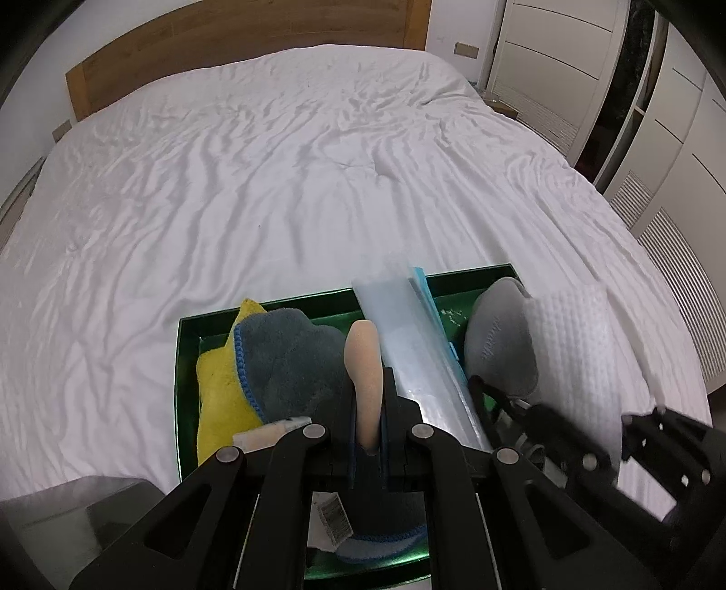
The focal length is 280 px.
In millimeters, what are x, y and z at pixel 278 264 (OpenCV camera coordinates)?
(-76, -39, 238)

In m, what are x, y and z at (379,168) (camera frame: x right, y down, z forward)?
(0.020, -0.182, 0.332)

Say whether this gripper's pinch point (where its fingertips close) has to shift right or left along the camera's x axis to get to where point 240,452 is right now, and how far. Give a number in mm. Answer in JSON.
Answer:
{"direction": "left", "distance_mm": 34}

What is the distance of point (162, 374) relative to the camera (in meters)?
0.175

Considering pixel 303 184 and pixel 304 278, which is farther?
pixel 303 184

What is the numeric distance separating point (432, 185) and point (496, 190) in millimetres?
97

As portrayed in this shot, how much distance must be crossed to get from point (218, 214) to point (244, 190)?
0.047m

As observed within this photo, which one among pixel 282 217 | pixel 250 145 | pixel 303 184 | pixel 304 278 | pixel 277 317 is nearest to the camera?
pixel 277 317

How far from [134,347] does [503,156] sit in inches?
22.93

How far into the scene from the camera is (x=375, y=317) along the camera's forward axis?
0.605 feet

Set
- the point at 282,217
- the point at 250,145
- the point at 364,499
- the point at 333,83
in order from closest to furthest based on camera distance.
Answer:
the point at 364,499, the point at 282,217, the point at 250,145, the point at 333,83

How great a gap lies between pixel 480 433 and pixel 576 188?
0.506 meters

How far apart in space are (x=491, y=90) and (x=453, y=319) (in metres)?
1.574

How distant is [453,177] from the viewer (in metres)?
0.336

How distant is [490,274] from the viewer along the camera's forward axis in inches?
8.91

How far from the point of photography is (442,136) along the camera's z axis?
1.360ft

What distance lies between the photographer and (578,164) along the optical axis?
0.813 metres

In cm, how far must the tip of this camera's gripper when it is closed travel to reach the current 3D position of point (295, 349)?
4.2

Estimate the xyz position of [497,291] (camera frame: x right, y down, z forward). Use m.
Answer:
(0.091, -0.011, 0.175)

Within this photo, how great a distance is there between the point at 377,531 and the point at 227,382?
0.124m

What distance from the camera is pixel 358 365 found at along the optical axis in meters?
0.104

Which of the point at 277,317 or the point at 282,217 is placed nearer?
the point at 277,317

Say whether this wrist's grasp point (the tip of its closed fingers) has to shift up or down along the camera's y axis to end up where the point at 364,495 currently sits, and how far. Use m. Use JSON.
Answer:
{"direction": "down", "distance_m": 0.060}

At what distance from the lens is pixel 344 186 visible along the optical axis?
0.304 meters

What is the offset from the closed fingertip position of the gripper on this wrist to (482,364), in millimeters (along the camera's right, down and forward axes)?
(75, 1, 33)

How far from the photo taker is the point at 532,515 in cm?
4.1

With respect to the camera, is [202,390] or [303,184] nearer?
[202,390]
